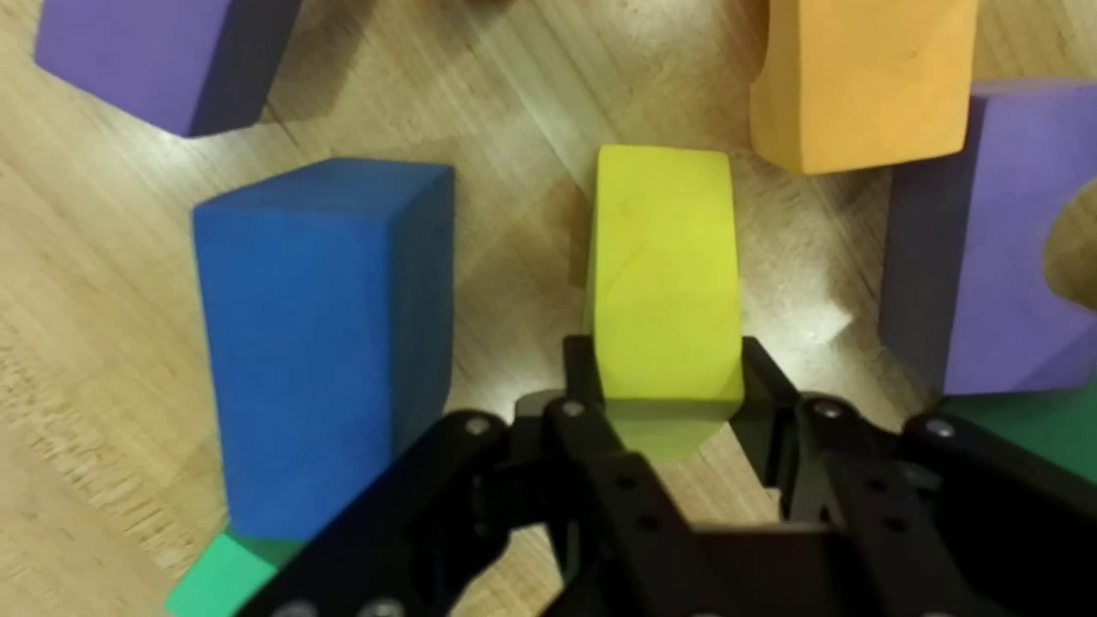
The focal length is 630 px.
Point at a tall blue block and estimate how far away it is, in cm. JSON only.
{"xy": [300, 343], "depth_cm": 12.4}
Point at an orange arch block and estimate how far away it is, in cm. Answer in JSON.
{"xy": [883, 85], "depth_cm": 14.0}
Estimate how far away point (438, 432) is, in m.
0.12
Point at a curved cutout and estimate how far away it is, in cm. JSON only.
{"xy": [1021, 248], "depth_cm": 15.1}
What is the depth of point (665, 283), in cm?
16.1
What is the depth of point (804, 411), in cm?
12.5
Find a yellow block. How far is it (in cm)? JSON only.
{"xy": [667, 256], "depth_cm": 16.4}
